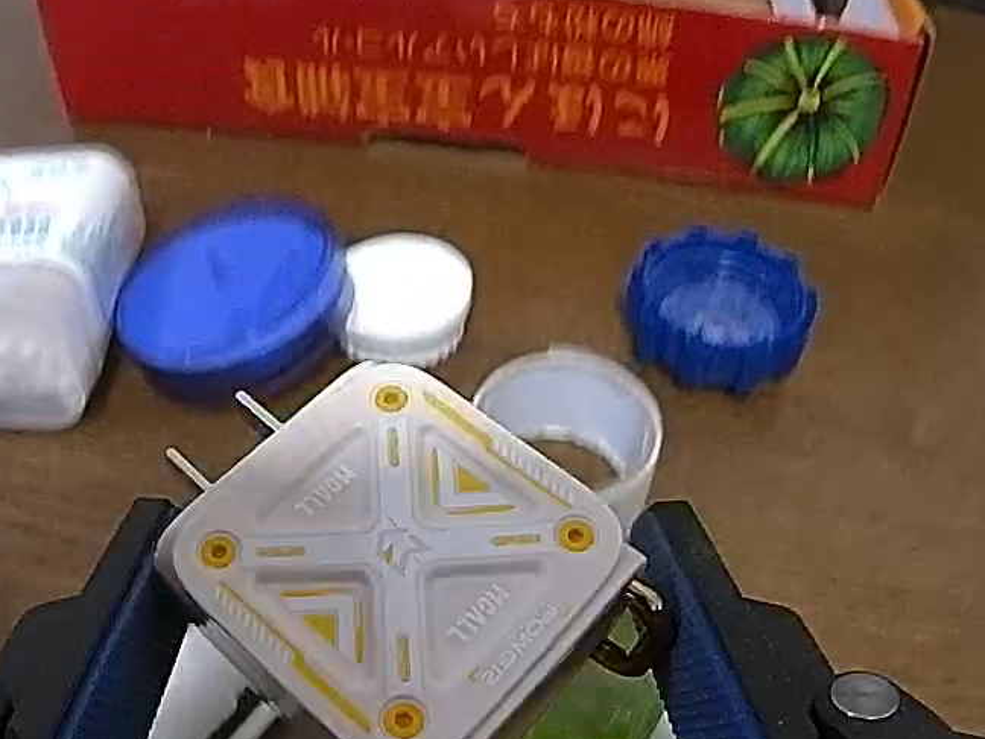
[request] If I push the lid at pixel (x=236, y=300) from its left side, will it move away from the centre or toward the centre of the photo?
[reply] Toward the centre
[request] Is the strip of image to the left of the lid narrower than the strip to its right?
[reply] Yes
